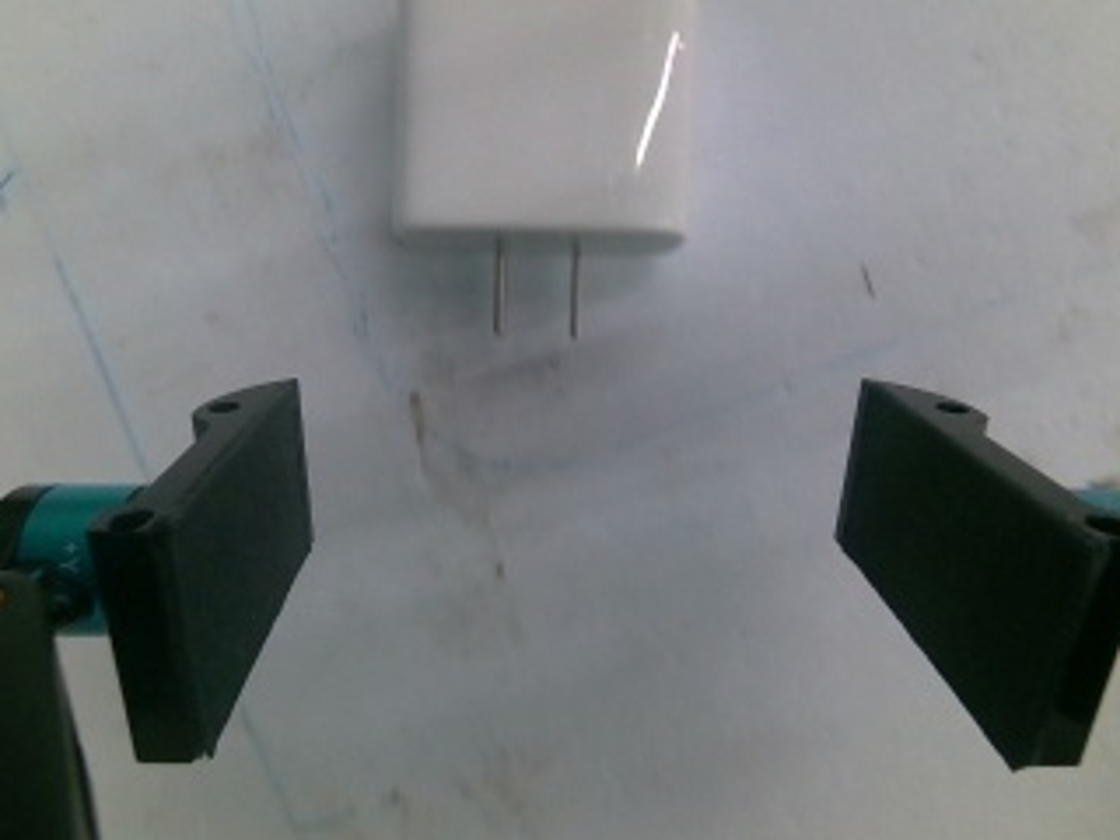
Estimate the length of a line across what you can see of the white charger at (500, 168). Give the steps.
Actual span: about 4.7 cm
Endpoints: (400, 168), (684, 168)
Span in pixels = 684 - 400 = 284 px
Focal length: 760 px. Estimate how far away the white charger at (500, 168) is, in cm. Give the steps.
Depth = focal length * actual span / span in pixels = 760 * 4.7 / 284 = 12.6 cm
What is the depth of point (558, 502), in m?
0.146
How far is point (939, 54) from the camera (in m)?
0.135
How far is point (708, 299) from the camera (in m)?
0.141
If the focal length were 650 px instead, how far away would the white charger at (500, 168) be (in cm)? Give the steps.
Depth = focal length * actual span / span in pixels = 650 * 4.7 / 284 = 10.8 cm
